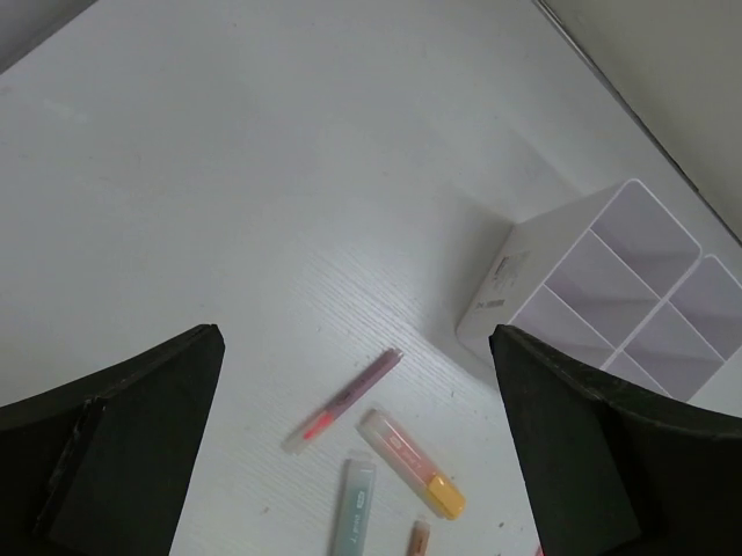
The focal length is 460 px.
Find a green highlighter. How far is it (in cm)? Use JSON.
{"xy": [351, 526], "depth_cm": 34.9}
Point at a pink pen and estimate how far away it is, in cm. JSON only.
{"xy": [318, 423], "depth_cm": 35.6}
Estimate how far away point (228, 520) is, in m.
0.324
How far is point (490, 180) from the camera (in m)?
0.457
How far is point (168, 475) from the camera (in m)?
0.112
